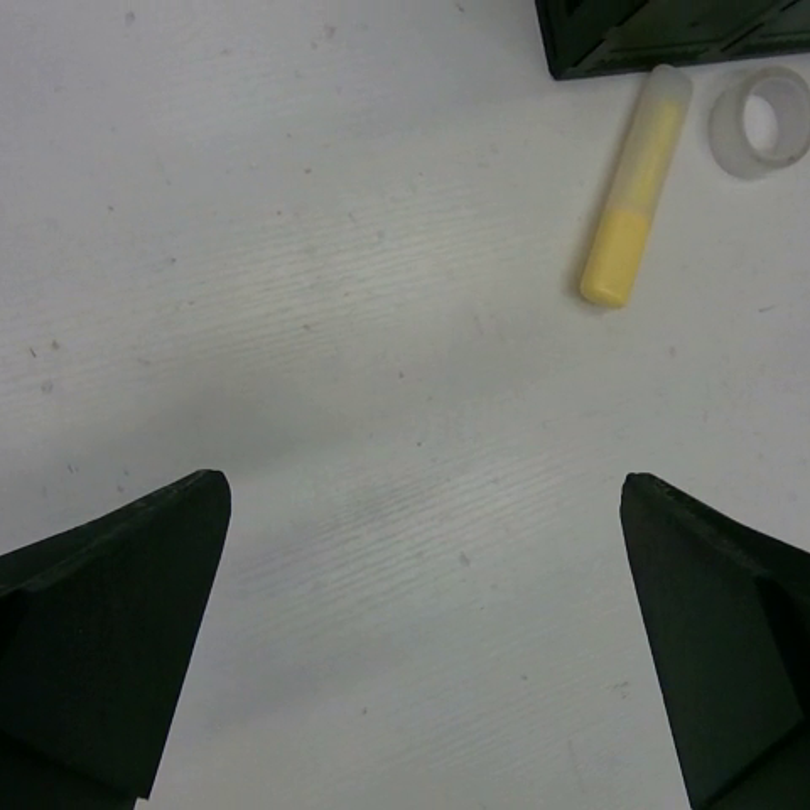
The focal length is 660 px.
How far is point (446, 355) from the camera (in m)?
0.288
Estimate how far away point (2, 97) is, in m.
0.232
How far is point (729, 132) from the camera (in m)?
0.314
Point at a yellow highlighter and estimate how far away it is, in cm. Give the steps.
Position in the image: (650, 144)
Endpoints: (614, 179), (659, 193)
Apparent size = √((659 − 614)² + (193 − 179)²) = 47 px
True size ≈ 2.2 cm
Depth = focal length × true size ÷ apparent size = 660 × 2.2 ÷ 47 = 30.9 cm
